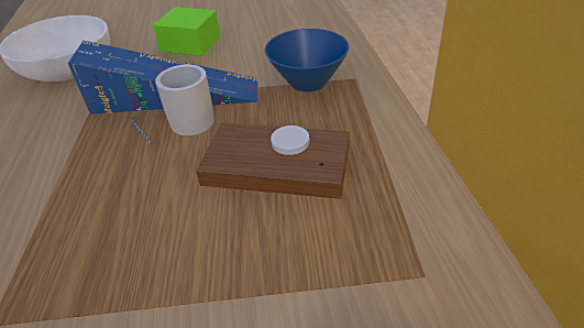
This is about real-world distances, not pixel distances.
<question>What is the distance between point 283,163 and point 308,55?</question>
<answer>21.4 centimetres</answer>
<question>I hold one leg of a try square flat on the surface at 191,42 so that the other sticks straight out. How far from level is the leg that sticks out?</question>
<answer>0°</answer>
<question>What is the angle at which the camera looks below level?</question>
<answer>42°</answer>
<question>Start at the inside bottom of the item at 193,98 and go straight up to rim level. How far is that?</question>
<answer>5.4 centimetres</answer>
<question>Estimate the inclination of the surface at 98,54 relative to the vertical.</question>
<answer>71°</answer>
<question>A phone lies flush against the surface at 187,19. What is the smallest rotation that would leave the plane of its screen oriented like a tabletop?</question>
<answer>0°</answer>
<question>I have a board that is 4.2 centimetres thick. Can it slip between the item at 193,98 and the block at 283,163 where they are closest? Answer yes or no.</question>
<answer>no</answer>
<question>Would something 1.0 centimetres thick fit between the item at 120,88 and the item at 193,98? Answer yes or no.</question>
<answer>no</answer>
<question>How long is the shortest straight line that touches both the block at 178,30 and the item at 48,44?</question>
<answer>6.1 centimetres</answer>
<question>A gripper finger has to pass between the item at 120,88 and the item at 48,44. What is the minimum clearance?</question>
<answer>2.9 centimetres</answer>
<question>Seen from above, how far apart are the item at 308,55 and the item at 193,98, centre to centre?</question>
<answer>15.8 centimetres</answer>
